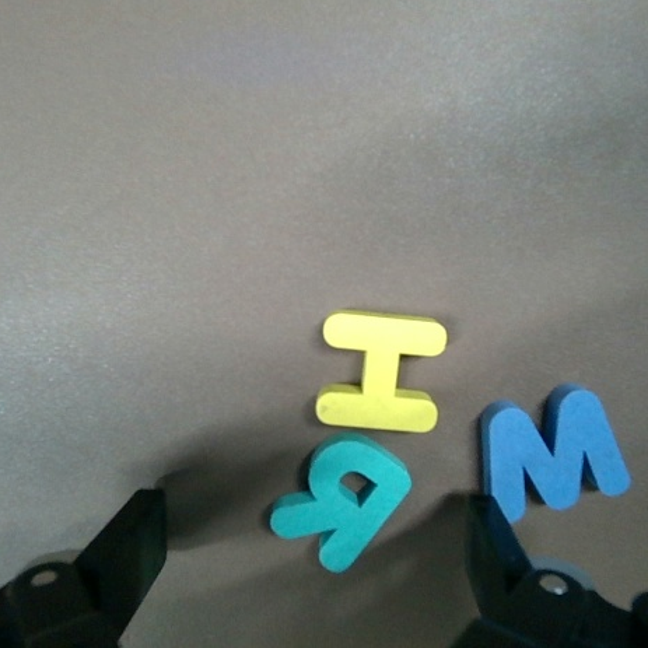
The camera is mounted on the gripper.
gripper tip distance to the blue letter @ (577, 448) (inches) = 3.1
